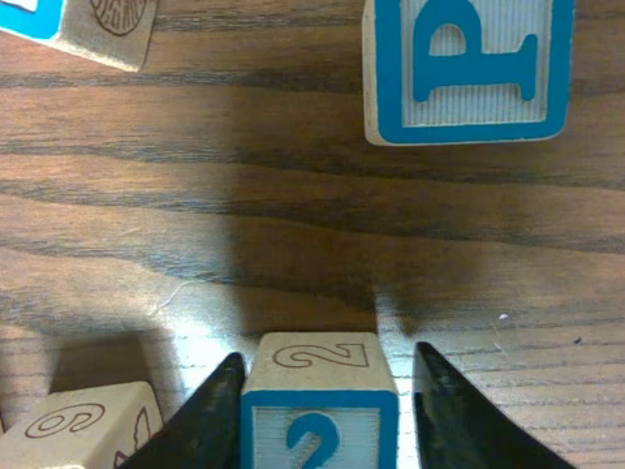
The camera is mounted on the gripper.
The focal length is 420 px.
- I need to know whether the block @ (319,404) is less than 0.8 centimeters from the hand's fingertips.
[A] Yes
[B] No
- B
